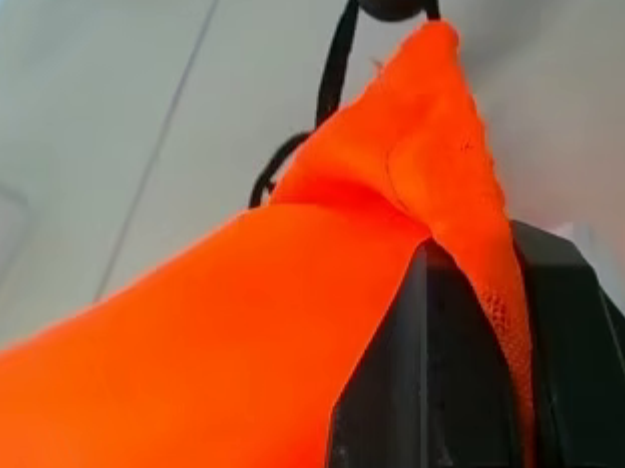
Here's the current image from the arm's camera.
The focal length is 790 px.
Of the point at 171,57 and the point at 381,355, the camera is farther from the point at 171,57.
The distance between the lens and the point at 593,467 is 6cm.
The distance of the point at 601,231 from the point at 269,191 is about 12cm.
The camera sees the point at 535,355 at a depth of 7cm.
